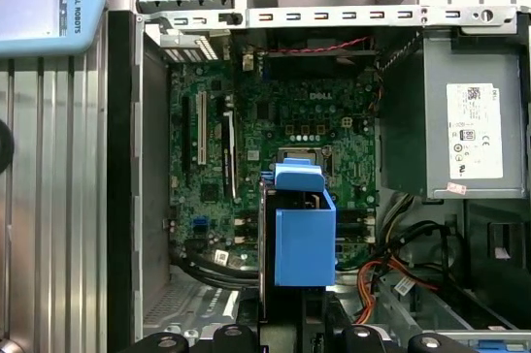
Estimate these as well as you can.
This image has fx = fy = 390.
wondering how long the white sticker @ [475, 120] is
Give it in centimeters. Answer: 7.6 centimeters.
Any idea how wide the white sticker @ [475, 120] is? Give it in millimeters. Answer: 42 millimeters.
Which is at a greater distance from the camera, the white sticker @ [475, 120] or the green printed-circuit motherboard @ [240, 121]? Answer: The green printed-circuit motherboard.
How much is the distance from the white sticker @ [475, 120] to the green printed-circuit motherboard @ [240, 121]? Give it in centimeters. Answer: 22.8 centimeters.
